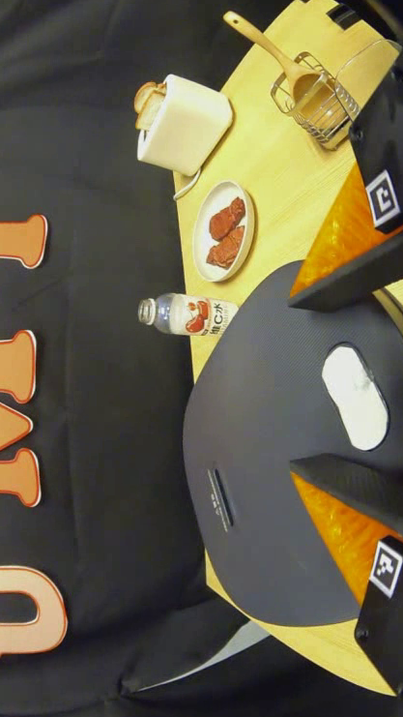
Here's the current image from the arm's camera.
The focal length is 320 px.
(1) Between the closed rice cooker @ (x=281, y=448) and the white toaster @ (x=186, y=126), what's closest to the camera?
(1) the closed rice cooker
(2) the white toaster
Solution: (1)
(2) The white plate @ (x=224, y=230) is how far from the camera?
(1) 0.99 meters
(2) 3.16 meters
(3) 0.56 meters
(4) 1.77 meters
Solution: (3)
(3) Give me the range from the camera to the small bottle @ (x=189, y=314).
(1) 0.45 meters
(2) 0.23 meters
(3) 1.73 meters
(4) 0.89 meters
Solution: (1)
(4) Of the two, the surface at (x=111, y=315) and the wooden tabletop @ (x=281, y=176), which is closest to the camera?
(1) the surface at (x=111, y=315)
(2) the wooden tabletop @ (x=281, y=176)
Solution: (2)
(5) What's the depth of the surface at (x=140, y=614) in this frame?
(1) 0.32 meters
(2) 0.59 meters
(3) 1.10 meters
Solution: (2)
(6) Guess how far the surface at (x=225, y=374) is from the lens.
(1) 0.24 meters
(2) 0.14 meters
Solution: (1)
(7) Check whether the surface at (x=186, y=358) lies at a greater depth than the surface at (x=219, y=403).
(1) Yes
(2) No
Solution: (1)
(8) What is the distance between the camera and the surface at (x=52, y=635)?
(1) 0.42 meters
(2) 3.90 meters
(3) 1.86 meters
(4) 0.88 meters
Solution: (1)
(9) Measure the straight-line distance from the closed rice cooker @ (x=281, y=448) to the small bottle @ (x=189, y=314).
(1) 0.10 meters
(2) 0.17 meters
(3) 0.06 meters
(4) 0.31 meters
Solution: (4)
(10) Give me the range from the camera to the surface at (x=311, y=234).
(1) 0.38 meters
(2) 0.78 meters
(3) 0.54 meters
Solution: (1)
